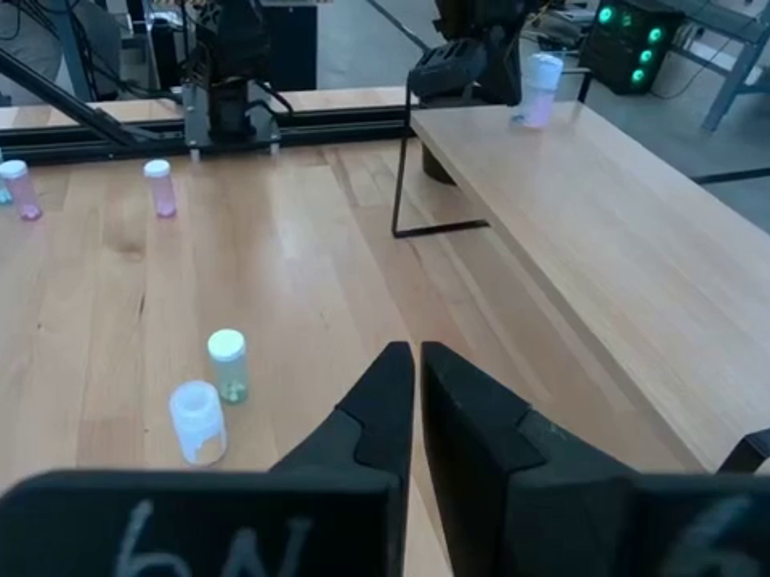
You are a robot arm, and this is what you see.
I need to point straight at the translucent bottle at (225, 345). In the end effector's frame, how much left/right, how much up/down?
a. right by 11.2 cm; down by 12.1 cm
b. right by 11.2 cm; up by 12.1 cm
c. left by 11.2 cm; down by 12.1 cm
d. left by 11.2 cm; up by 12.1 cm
c
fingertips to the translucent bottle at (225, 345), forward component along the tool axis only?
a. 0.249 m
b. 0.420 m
a
